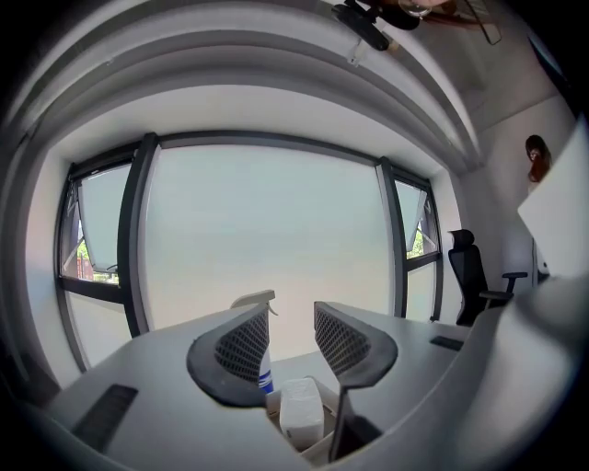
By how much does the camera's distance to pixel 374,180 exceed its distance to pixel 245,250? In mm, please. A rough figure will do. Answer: Pixel 374,180 is 323 mm farther back.
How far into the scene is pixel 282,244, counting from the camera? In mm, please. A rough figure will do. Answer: I'd say 733 mm.
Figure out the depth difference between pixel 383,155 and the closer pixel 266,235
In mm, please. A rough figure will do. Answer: 188 mm farther.
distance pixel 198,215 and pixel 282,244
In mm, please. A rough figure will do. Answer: I'd say 464 mm.
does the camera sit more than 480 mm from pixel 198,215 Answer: Yes.
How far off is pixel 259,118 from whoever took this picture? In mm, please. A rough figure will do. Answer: Somewhere near 591 mm.
